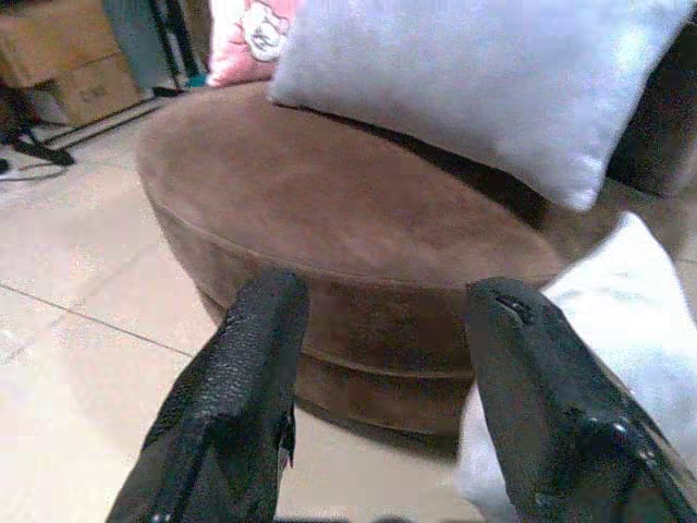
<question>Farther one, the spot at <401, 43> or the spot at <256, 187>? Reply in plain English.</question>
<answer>The spot at <256, 187>, it's more distant.</answer>
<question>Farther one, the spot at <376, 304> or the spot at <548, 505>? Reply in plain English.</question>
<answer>The spot at <376, 304>, it's more distant.</answer>
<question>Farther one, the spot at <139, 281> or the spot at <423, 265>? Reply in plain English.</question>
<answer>The spot at <139, 281>, it's more distant.</answer>
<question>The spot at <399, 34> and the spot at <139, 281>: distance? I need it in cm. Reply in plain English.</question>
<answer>Roughly 82.1 centimetres in a straight line.</answer>
